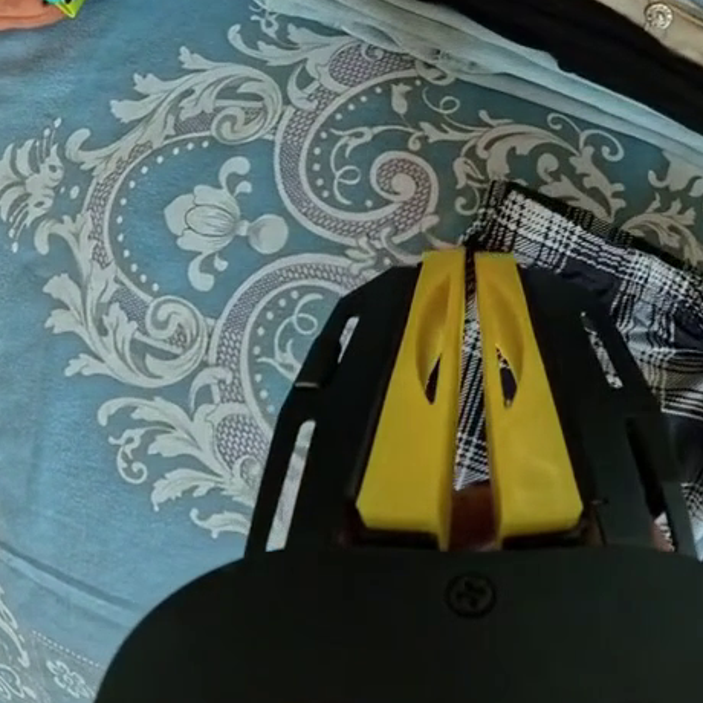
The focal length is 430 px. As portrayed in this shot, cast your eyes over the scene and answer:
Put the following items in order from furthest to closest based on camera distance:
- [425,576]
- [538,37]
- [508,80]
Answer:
1. [508,80]
2. [538,37]
3. [425,576]

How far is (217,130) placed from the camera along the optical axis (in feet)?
0.78

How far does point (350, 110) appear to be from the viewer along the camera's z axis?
233mm

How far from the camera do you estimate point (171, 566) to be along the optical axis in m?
0.25

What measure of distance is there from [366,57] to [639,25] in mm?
167

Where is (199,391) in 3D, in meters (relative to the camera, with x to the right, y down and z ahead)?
(-0.086, 0.024, 0.243)

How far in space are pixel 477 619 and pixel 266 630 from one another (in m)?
0.03

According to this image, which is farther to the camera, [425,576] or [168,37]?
[168,37]

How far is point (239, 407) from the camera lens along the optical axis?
242mm

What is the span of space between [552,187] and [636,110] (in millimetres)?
76

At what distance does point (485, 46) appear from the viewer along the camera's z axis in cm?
18.9

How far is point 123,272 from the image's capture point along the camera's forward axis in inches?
9.55

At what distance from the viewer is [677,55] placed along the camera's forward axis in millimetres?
142

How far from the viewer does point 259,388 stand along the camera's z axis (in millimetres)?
241

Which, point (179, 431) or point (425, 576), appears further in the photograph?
point (179, 431)

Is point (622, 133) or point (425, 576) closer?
point (425, 576)

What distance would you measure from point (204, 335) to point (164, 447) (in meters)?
0.07

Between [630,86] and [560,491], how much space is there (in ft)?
0.74

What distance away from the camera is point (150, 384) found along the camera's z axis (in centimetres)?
24.4

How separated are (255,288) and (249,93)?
120 mm

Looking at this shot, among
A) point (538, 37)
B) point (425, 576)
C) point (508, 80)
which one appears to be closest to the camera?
point (425, 576)

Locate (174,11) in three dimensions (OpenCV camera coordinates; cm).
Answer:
(-14.2, -22.3, 23.3)

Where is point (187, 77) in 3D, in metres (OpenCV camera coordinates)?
(-0.117, -0.166, 0.236)
